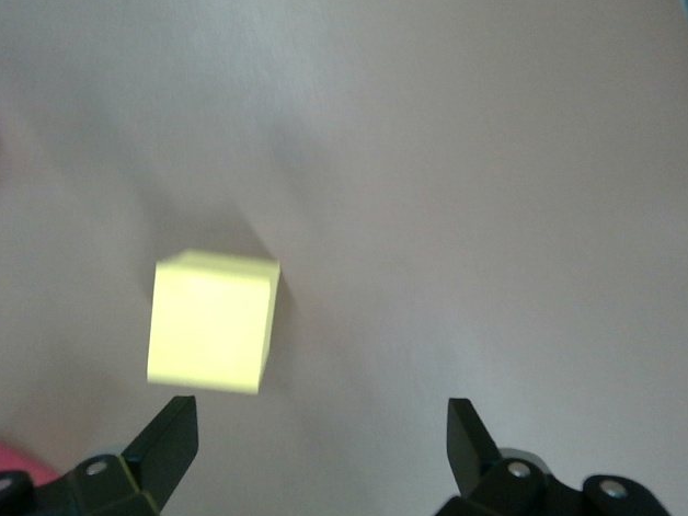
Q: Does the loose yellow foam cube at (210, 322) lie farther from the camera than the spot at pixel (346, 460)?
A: No
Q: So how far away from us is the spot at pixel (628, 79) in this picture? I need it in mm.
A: Maybe 285 mm.
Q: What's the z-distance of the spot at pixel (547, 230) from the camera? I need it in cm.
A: That's 29.6 cm.
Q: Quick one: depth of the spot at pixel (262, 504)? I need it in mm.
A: 314 mm from the camera.
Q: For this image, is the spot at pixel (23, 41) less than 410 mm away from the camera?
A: Yes
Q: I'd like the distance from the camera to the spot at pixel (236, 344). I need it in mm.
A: About 229 mm.
